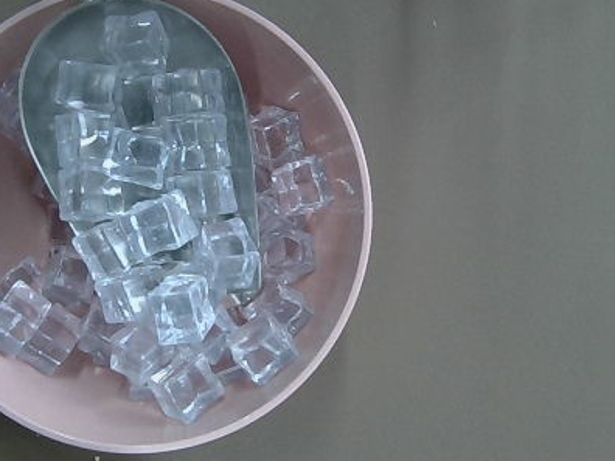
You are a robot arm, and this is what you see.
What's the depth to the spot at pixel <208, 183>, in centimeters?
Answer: About 31.1 cm
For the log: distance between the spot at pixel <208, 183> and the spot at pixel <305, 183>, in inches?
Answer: About 2.2 in
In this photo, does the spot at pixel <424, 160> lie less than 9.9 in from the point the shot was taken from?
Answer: No
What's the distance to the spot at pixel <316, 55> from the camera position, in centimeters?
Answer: About 40.5 cm
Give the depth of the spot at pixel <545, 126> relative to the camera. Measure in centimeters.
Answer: About 41.4 cm
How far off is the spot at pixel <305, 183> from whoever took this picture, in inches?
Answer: About 13.7 in
